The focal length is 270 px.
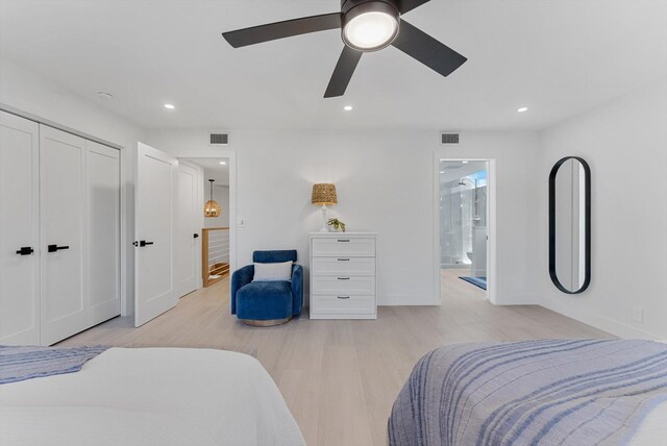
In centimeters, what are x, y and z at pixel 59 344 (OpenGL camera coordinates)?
(-258, -115, -258)

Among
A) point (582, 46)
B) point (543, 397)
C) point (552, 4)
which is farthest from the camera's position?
point (582, 46)

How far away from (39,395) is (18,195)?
2.60m

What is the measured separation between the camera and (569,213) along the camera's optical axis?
337 cm

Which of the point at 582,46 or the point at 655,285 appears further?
the point at 655,285

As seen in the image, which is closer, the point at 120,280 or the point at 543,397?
the point at 543,397

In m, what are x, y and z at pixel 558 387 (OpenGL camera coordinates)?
(0.62, -0.45, -0.76)

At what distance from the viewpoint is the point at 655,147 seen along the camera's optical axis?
98.3 inches

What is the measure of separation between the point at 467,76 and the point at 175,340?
3620mm

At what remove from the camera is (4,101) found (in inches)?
83.6

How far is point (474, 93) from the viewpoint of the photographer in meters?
2.69

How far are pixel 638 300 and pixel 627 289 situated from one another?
0.13m

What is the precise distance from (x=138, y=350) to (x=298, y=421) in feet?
3.55

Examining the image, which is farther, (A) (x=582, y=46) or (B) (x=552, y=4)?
(A) (x=582, y=46)

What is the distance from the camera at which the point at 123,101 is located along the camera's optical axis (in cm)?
287

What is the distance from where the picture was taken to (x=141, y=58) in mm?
2133

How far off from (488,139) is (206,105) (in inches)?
143

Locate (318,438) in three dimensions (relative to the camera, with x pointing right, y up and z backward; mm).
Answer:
(-81, -1149, -1457)

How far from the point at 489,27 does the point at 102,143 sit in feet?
12.8

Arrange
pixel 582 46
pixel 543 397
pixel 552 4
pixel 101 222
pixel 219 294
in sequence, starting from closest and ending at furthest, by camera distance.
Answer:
pixel 543 397 → pixel 552 4 → pixel 582 46 → pixel 101 222 → pixel 219 294

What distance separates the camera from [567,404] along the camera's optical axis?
0.65m

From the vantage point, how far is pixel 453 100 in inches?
113

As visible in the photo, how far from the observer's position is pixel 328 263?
3266mm
